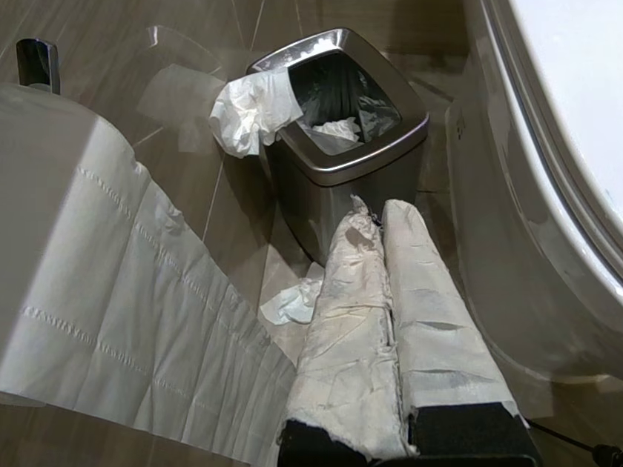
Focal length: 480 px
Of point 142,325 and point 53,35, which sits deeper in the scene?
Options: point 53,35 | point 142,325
point 53,35
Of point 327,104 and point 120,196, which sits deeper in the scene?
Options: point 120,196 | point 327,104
point 327,104
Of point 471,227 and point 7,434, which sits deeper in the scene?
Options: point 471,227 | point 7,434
point 471,227
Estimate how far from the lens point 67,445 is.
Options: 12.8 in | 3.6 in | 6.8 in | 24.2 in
12.8 in
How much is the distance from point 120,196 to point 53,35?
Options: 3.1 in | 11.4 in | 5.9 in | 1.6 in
5.9 in
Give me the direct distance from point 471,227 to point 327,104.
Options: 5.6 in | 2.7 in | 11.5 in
11.5 in
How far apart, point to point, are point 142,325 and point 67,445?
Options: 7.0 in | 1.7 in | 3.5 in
7.0 in
